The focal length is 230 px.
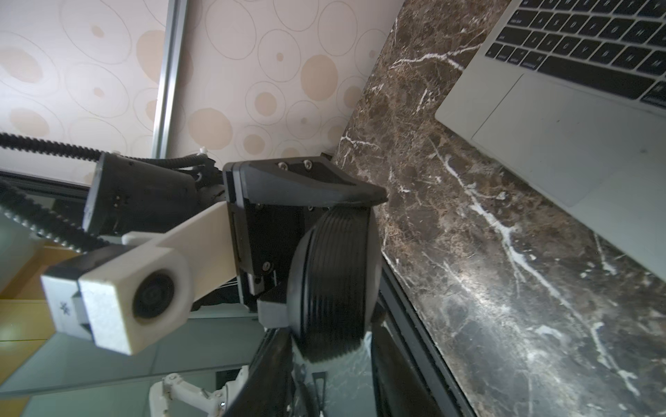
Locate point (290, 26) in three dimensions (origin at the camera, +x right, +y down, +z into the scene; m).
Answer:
(-0.096, -0.391, 0.542)

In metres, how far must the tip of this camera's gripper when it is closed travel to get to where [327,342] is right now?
0.002

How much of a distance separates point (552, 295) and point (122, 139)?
2.719ft

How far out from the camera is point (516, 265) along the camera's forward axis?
25.3 centimetres

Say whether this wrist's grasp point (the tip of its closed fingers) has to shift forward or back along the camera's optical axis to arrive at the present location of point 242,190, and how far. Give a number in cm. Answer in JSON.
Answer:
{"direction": "forward", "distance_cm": 4.4}

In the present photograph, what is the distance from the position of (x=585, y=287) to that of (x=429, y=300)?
16.3 centimetres

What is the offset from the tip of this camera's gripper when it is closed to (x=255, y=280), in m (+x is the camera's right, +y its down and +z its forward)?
(-0.055, -0.002, 0.072)

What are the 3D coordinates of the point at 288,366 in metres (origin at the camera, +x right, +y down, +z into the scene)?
(-0.017, 0.058, 0.091)

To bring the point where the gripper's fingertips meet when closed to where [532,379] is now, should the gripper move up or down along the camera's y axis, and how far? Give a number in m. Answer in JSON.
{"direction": "down", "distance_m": 0.106}

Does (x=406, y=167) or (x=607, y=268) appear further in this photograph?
(x=406, y=167)

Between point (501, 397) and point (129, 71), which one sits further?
point (129, 71)

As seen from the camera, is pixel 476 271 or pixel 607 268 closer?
pixel 607 268

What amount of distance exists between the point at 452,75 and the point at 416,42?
138 millimetres

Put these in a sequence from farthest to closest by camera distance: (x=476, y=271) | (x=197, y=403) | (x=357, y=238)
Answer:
(x=197, y=403) → (x=476, y=271) → (x=357, y=238)

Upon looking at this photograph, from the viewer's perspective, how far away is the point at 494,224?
28.0 cm

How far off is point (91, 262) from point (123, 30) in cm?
59.3

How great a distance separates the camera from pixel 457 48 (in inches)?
14.71

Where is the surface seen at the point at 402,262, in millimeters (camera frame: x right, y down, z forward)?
(118, 86, 388)

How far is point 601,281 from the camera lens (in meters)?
0.200

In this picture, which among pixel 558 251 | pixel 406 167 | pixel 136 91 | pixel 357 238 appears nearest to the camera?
pixel 357 238

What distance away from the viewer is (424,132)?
1.315ft

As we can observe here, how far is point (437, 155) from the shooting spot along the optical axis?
368 millimetres

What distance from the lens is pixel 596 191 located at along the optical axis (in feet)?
0.676

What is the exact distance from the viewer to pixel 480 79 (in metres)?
0.320

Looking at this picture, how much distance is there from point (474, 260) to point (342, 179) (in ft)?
0.781

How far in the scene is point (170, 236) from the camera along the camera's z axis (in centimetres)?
11.8

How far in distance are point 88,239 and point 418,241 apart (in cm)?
36.4
